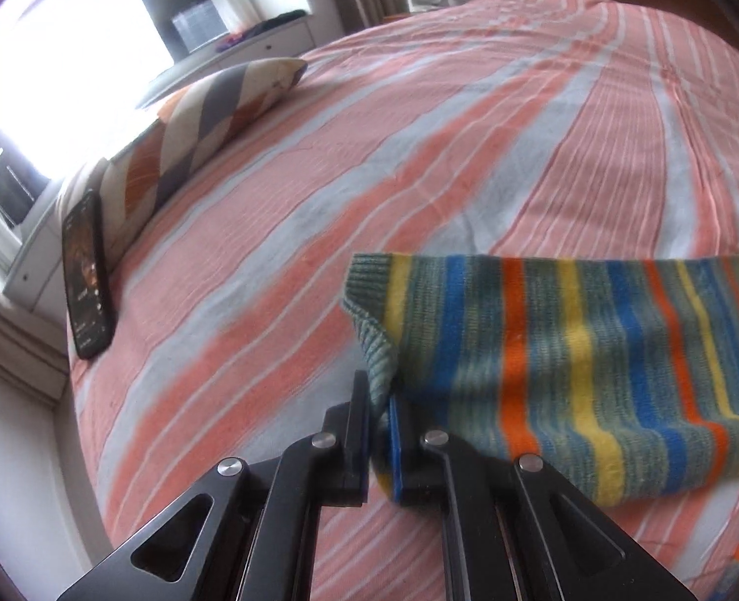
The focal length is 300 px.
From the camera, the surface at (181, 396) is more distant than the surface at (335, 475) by 0.063 m.
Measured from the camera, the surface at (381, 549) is 0.079 m away.
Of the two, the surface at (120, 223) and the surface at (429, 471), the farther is the surface at (120, 223).
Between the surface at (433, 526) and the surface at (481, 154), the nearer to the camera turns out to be the surface at (433, 526).
